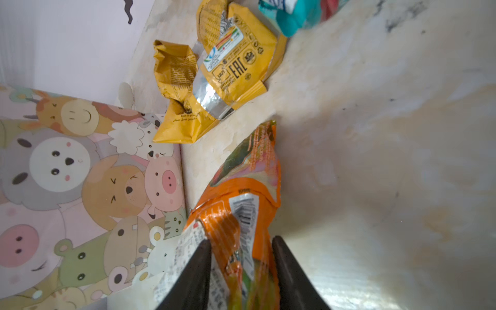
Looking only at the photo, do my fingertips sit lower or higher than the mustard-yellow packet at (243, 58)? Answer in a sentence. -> In the photo, the fingertips appear lower than the mustard-yellow packet at (243, 58).
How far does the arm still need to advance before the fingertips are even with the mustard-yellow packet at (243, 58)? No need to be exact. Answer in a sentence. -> The gripper's remaining advance to be level with the mustard-yellow packet at (243, 58) is 0.09 m.
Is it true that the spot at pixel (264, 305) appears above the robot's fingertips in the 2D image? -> No.
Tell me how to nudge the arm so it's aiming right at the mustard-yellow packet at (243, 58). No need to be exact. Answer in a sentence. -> For the TCP to aim directly at the mustard-yellow packet at (243, 58), the required in-plane correction is 0.00 m right and 0.08 m up.
